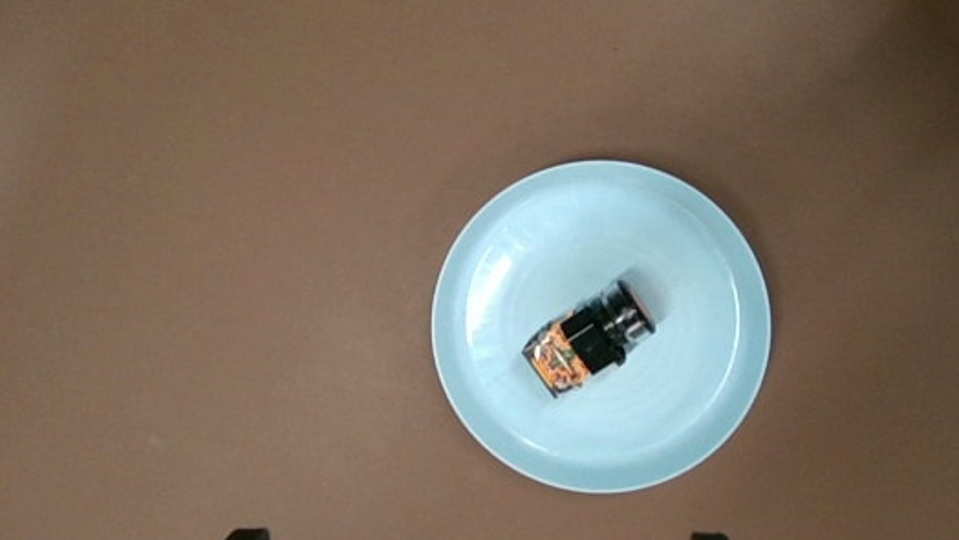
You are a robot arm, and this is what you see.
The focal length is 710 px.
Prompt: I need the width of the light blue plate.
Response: about 18.5 cm

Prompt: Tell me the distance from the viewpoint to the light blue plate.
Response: about 39.3 cm

